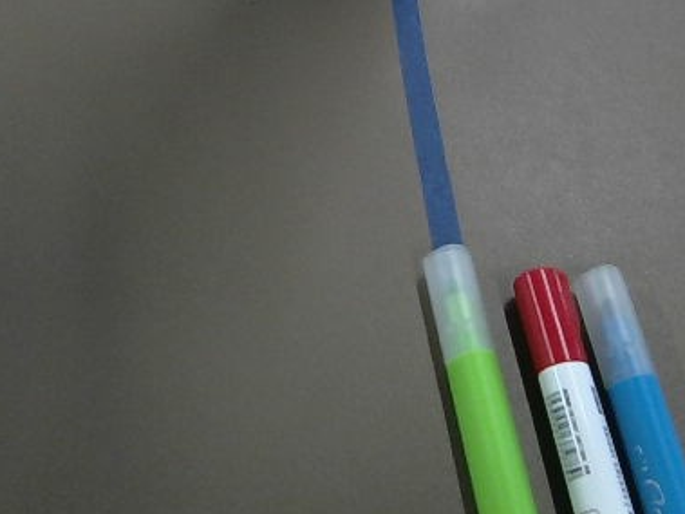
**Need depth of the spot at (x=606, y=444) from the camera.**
22.8 cm

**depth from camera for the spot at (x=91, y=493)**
24.4 cm

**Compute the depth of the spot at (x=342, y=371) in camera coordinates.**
25.6 cm

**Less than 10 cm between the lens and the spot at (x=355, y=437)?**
no

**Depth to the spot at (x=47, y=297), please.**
27.4 cm

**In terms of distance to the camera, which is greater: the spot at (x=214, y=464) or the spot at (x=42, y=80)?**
the spot at (x=42, y=80)

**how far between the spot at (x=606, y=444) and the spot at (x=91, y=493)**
14.5 cm

